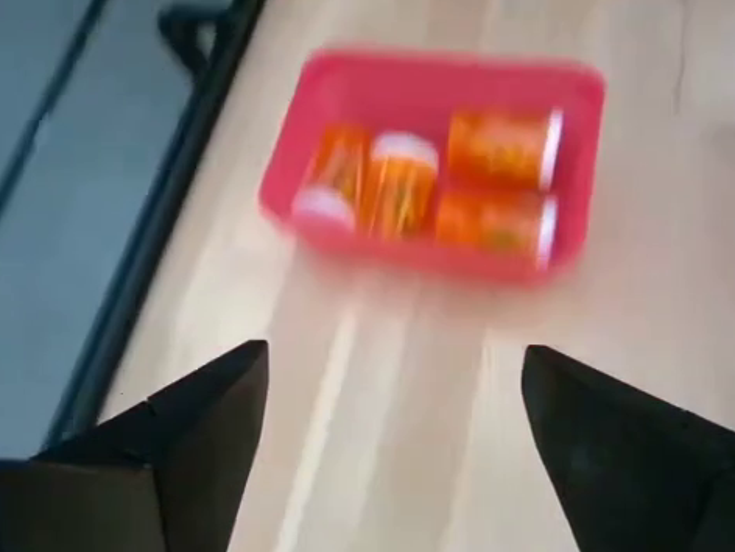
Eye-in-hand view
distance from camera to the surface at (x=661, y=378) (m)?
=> 0.29 meters
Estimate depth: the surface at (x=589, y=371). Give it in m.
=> 0.09 meters
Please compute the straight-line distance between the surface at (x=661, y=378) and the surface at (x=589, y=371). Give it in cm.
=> 25 centimeters
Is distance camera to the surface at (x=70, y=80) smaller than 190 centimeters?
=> yes
